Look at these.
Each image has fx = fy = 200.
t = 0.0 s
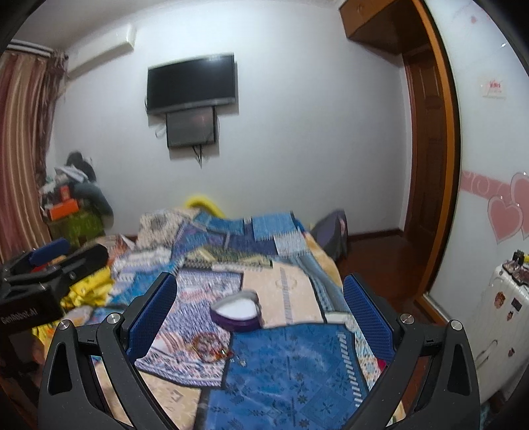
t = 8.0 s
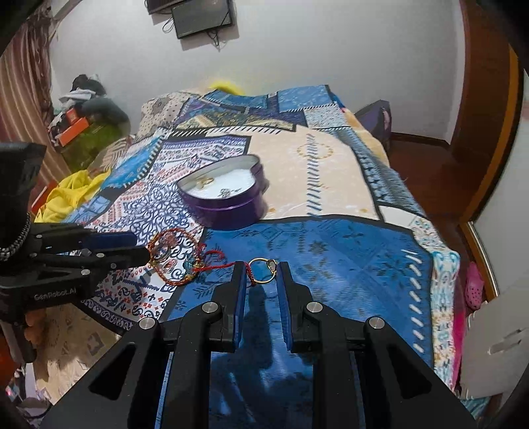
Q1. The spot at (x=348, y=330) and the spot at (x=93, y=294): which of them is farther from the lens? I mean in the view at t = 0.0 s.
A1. The spot at (x=93, y=294).

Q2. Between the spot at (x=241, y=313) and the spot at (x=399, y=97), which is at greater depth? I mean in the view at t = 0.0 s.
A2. The spot at (x=399, y=97).

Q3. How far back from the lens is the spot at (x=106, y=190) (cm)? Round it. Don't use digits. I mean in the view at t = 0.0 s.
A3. One hundred fifty-two centimetres.

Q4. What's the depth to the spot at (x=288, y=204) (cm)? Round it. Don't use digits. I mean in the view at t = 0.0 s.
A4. One hundred seventy-one centimetres.

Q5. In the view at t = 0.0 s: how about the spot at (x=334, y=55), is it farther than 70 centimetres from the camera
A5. Yes.

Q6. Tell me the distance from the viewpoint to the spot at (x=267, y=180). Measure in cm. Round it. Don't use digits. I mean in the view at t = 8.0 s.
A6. Twenty-four centimetres.

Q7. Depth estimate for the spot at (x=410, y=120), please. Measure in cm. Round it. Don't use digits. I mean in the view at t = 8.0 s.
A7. One hundred twenty-one centimetres.

